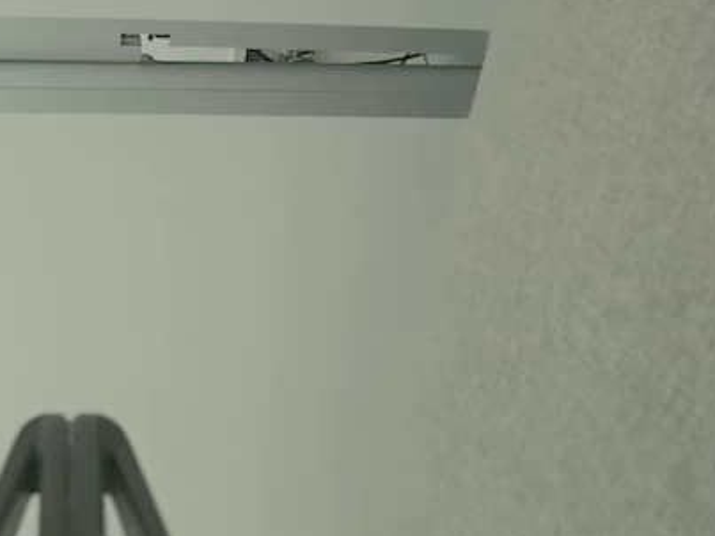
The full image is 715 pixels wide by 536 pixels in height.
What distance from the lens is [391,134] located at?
0.716 meters

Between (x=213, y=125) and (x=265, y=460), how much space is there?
0.326 m

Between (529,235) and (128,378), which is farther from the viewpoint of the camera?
(128,378)

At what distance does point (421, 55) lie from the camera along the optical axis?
2.278 ft

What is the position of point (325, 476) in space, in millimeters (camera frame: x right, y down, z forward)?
(-27, 199, 851)

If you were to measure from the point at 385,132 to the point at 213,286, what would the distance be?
7.07 inches

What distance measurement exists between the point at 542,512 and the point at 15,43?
0.516 metres

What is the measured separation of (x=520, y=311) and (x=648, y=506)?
0.095 meters

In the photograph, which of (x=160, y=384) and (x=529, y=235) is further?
(x=160, y=384)

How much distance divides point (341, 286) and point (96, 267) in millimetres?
206

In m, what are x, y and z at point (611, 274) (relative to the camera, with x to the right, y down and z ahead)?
(0.066, 0.003, 0.268)

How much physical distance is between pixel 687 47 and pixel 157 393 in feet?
1.999

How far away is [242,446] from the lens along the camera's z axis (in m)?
0.818

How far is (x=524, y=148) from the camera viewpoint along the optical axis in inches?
13.21

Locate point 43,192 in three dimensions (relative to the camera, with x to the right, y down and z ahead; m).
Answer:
(-0.247, -0.066, 0.682)

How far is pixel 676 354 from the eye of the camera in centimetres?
23.7

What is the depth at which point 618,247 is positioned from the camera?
266 mm

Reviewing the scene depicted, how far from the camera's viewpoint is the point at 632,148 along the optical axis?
26.6 centimetres

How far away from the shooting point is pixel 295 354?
0.784m

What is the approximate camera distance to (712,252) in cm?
22.9
